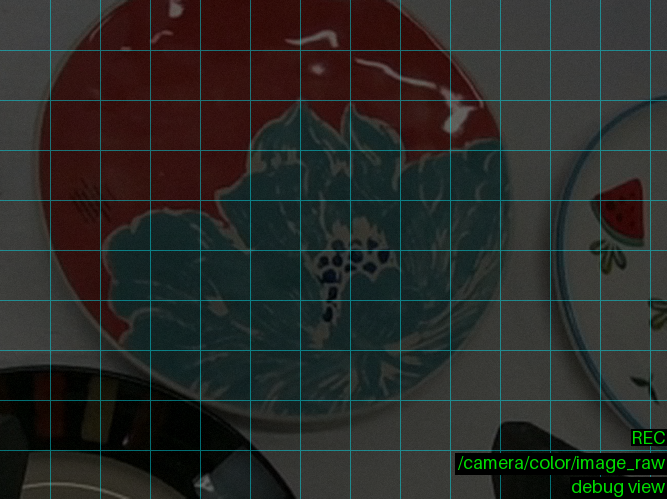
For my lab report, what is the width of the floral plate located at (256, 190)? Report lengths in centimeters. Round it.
That'd be about 21 centimetres.
